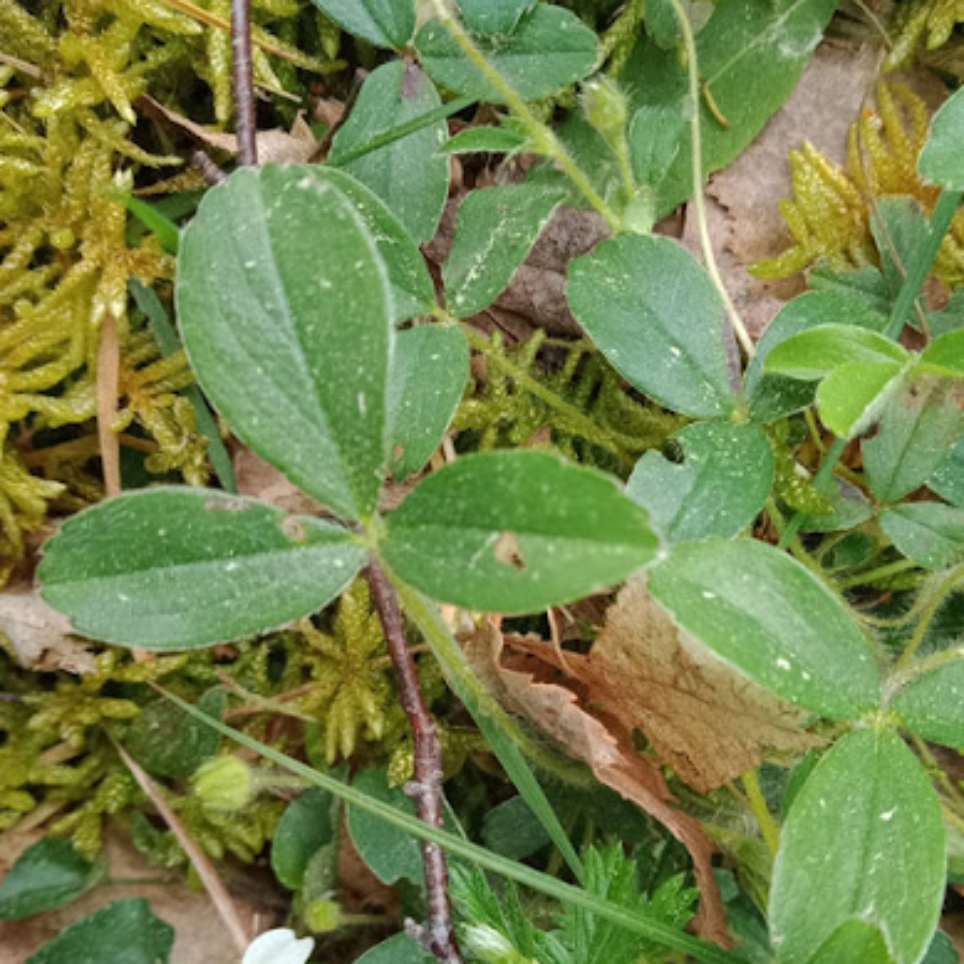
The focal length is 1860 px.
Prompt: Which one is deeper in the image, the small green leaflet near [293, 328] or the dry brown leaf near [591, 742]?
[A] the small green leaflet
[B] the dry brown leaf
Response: [B]

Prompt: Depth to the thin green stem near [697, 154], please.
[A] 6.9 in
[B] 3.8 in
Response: [A]

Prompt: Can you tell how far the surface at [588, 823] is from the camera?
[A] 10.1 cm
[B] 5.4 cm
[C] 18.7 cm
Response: [C]

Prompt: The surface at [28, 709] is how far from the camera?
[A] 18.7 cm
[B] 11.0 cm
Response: [A]

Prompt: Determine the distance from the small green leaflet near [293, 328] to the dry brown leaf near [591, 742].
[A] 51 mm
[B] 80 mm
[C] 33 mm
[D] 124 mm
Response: [A]

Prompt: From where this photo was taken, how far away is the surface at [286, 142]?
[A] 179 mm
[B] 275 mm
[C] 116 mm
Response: [A]

